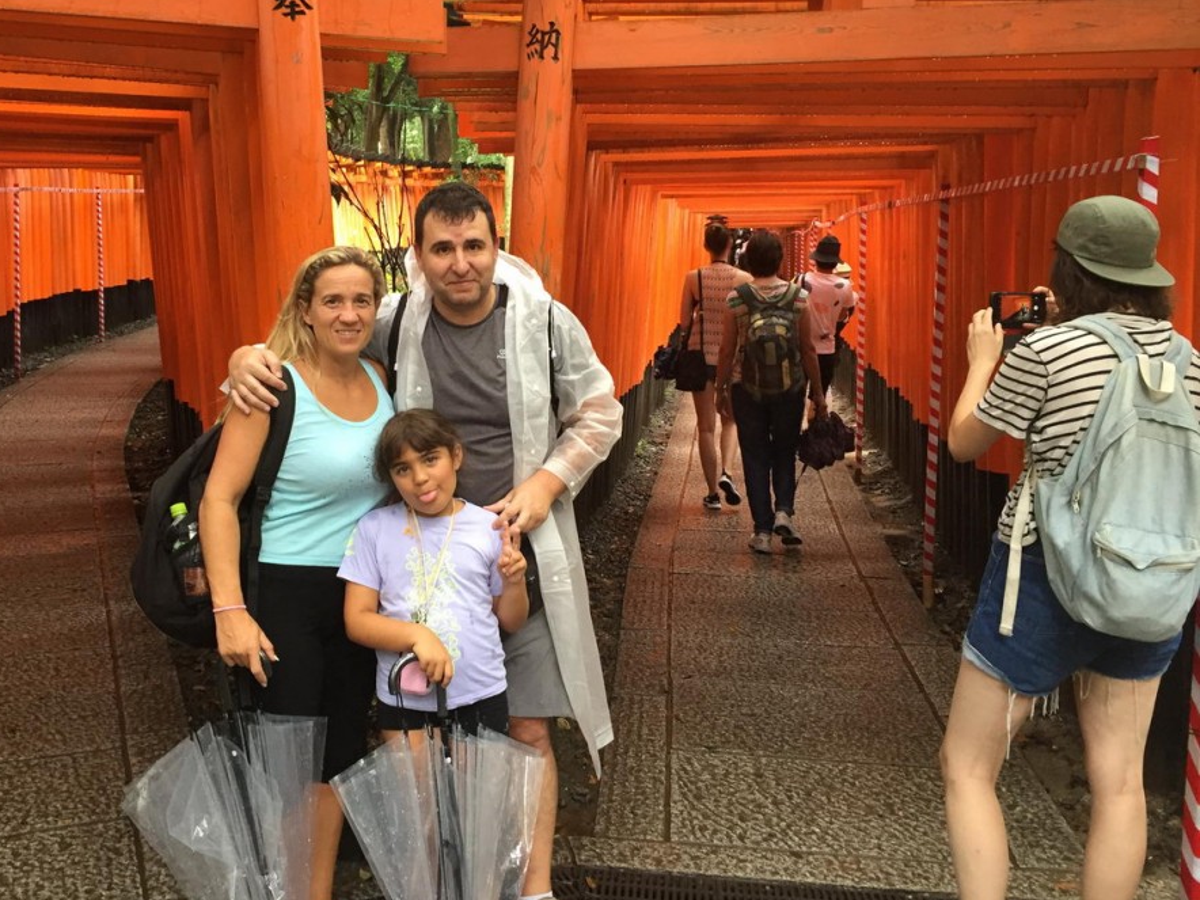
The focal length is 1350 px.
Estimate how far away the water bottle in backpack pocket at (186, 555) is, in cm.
312.3
